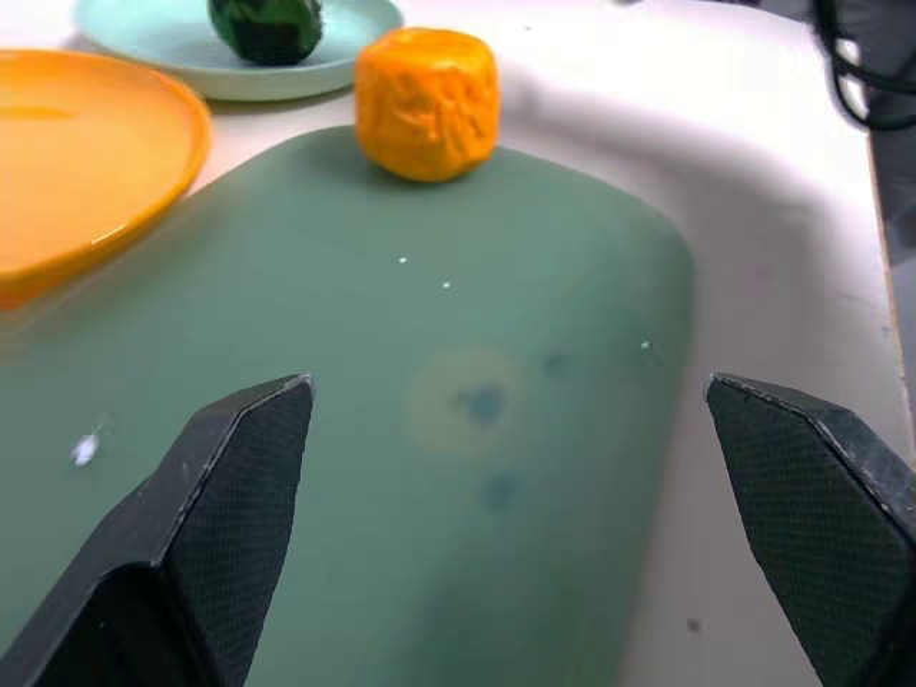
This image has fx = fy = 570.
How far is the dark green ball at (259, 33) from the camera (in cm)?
32.7
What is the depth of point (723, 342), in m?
0.217
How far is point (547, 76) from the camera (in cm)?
38.4
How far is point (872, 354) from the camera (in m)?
0.221
